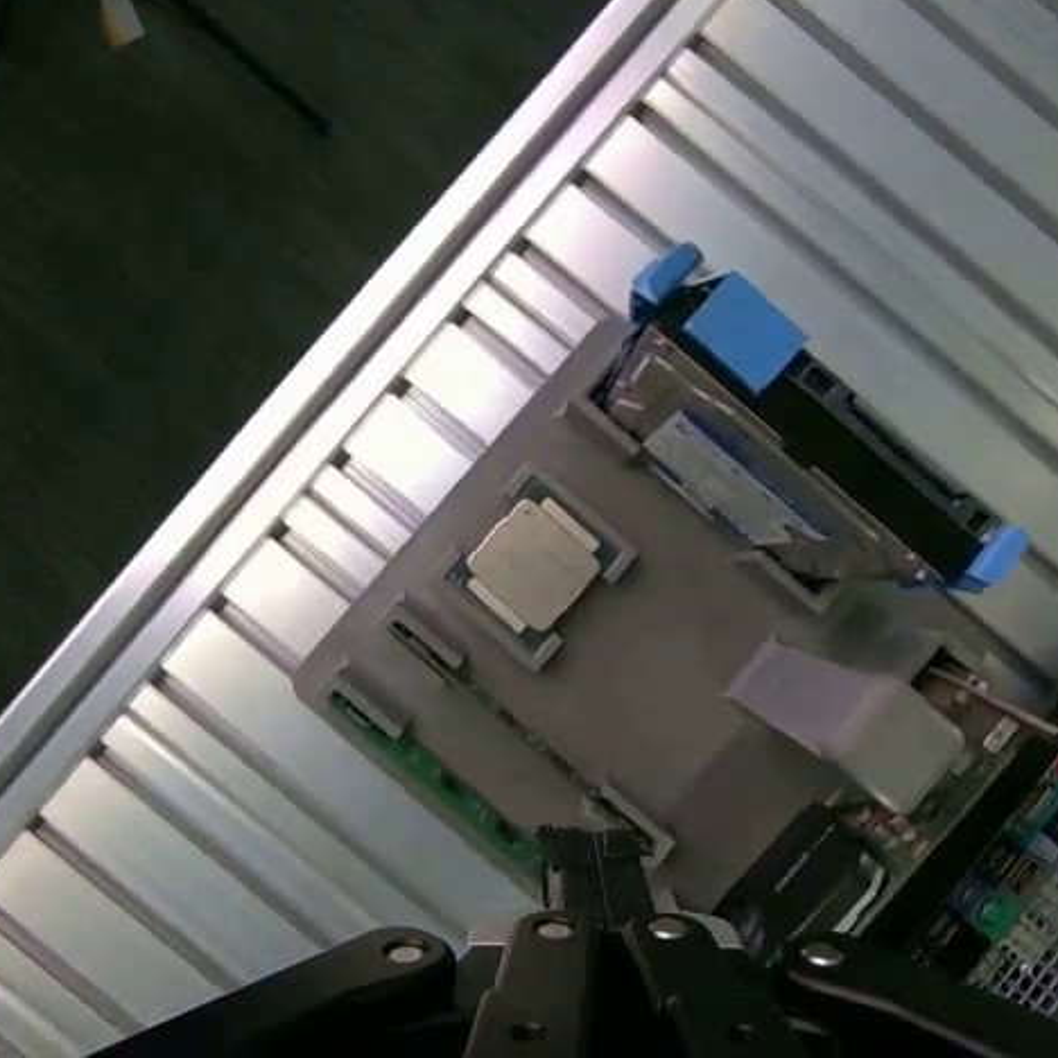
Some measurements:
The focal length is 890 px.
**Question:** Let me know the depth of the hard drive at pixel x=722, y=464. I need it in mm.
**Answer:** 283 millimetres

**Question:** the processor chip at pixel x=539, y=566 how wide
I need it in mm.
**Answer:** 44 millimetres

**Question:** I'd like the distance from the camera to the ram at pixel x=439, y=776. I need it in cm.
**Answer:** 36 centimetres

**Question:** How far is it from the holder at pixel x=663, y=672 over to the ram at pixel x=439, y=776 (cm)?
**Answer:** 10 centimetres

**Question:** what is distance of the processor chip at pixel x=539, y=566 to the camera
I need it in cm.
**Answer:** 36 centimetres

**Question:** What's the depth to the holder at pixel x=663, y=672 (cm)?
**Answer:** 37 centimetres

